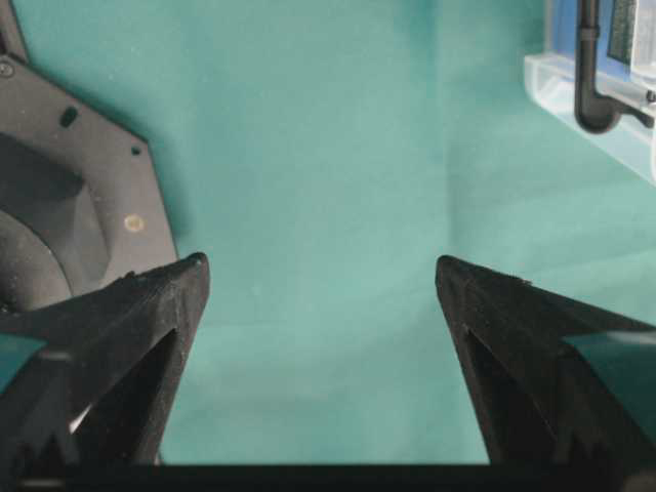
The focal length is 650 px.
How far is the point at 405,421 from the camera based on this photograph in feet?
1.69

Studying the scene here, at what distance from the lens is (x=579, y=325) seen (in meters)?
0.11

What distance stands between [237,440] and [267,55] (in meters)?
0.29

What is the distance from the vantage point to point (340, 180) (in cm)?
41.6

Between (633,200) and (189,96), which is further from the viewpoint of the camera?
(633,200)

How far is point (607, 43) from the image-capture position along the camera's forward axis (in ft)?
1.04

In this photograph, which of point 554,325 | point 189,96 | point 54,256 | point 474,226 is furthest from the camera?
point 474,226

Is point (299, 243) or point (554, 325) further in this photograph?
point (299, 243)

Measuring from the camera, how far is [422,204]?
43.0 cm

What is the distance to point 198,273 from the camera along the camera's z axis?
156 mm

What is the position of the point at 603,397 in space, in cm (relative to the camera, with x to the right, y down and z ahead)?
(3.9, 2.1, 8.8)

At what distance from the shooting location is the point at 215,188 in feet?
1.34

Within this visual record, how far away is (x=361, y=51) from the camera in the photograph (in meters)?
0.38

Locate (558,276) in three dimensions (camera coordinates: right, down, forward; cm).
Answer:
(17.3, 2.5, 46.8)

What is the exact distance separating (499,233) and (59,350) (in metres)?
0.39

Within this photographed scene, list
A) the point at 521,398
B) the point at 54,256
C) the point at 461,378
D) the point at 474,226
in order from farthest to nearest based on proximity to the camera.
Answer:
the point at 461,378 > the point at 474,226 > the point at 54,256 > the point at 521,398

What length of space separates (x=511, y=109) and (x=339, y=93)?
11.0 cm

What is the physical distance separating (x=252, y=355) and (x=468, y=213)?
18.2 cm

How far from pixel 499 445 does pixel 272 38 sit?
0.30 m

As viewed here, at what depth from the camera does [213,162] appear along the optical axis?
1.314ft

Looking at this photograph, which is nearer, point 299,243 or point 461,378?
point 299,243

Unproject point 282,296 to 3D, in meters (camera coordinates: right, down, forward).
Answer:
(-0.024, 0.038, 0.450)

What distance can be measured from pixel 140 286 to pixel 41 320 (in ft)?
0.08
